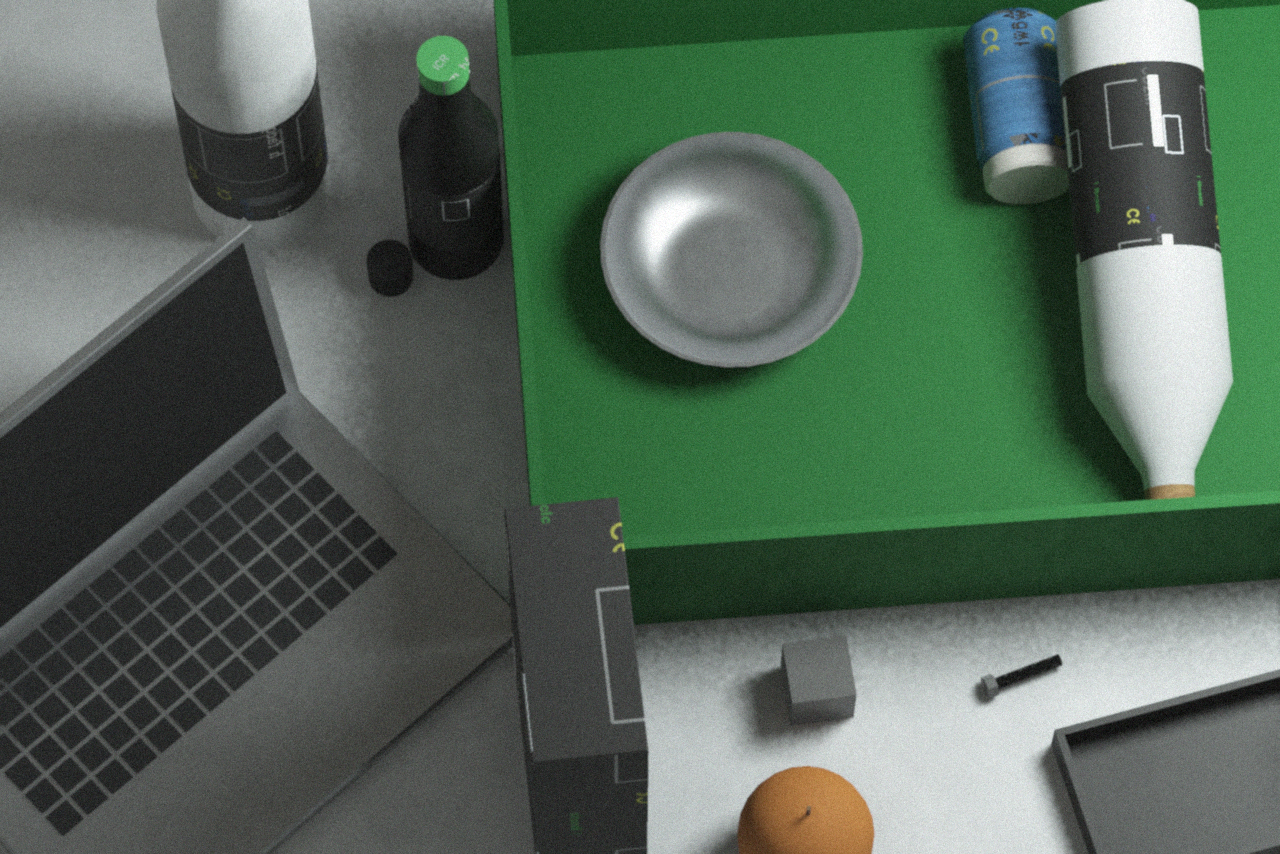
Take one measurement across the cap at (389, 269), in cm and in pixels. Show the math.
Actual size ≈ 3.5 cm
Edge pixels: (386, 240), (393, 296)
Size in the image = √((393 − 386)² + (296 − 240)²) = 56 px
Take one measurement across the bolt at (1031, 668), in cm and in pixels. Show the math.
Actual size ≈ 5.1 cm
Edge pixels: (983, 688), (1060, 657)
Size in the image = √((1060 − 983)² + (688 − 657)²) = 83 px
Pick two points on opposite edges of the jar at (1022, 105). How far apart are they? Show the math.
Actual size ≈ 5.6 cm
Edge pixels: (971, 109), (1061, 102)
Size in the image = √((1061 − 971)² + (109 − 102)²) = 90 px
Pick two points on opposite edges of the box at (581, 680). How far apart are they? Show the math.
Actual size ≈ 6.7 cm
Edge pixels: (517, 687), (639, 674)
Size in the image = √((639 − 517)² + (687 − 674)²) = 123 px
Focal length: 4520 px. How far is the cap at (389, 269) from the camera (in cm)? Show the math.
Distance from the camera = focal length × actual size ÷ size in the image = 4520 × 3.5 ÷ 56 = 282.5 cm
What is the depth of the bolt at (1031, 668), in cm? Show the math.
Distance from the camera = focal length × actual size ÷ size in the image = 4520 × 5.1 ÷ 83 = 277.7 cm
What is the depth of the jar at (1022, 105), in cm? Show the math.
Distance from the camera = focal length × actual size ÷ size in the image = 4520 × 5.6 ÷ 90 = 281.2 cm
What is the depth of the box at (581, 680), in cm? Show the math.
Distance from the camera = focal length × actual size ÷ size in the image = 4520 × 6.7 ÷ 123 = 246.2 cm
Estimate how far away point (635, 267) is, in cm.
279.8
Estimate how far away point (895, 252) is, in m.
2.817
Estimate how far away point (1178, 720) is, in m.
2.690
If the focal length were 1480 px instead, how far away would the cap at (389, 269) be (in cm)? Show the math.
Distance from the camera = focal length × actual size ÷ size in the image = 1480 × 3.5 ÷ 56 = 92.5 cm
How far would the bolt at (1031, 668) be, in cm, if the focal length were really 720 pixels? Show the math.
Distance from the camera = focal length × actual size ÷ size in the image = 720 × 5.1 ÷ 83 = 44.2 cm
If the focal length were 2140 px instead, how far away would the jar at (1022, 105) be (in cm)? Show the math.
Distance from the camera = focal length × actual size ÷ size in the image = 2140 × 5.6 ÷ 90 = 133.2 cm
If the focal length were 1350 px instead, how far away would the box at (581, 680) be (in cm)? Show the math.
Distance from the camera = focal length × actual size ÷ size in the image = 1350 × 6.7 ÷ 123 = 73.5 cm
